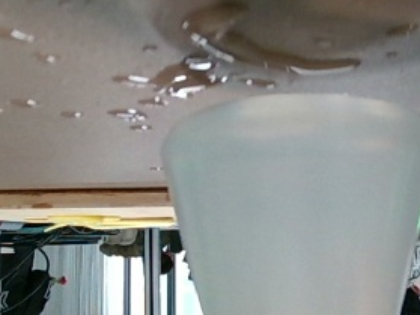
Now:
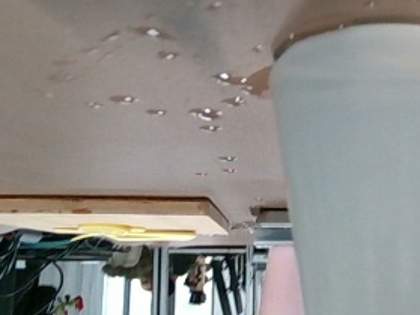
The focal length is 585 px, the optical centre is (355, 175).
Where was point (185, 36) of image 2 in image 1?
[56, 36]
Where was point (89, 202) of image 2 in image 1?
[49, 196]
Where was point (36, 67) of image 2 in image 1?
out of view
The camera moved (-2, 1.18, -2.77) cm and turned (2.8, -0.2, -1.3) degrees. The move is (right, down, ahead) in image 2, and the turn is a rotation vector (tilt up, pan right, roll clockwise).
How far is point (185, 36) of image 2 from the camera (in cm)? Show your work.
Match in image 1: (56, 36)
Lens distortion: small
With the camera's turn undone = (56, 36) rotated by (-2.8, 0.2, 1.3) degrees = (65, 59)
Disparity in x = 65 - 185 = -120 px
Pixels from centre = 65 - 355 = -290 px
Depth = (focal length · move right - pixels from centre · move ahead) / disparity = (585 · (-2) - (-290) · (-2.77)) / (-120) = (-1170 - 803.3) / (-120) = -1973.3 / (-120) = 16.4 cm
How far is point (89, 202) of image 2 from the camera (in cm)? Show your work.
Match in image 1: (49, 196)
Lens distortion: small
With the camera's turn undone = (49, 196) rotated by (-2.8, 0.2, 1.3) degrees = (50, 218)
Disparity in x = 50 - 89 = -39 px
Pixels from centre = 50 - 355 = -305 px
Depth = (focal length · move right - pixels from centre · move ahead) / disparity = (585 · (-2) - (-305) · (-2.77)) / (-39) = (-1170 - 844.85) / (-39) = -2014.85 / (-39) = 51.7 cm
